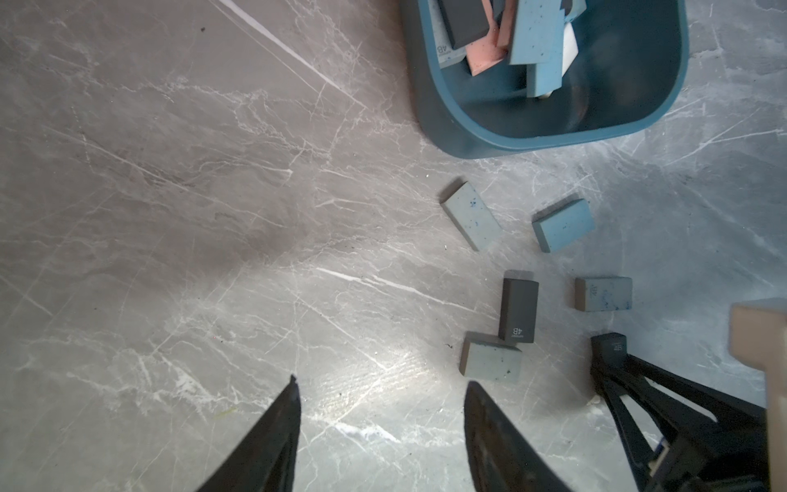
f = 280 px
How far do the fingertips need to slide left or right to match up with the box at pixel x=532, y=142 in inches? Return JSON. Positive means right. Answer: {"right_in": 3.1}
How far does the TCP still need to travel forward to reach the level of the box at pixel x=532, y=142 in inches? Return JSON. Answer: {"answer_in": 3.6}
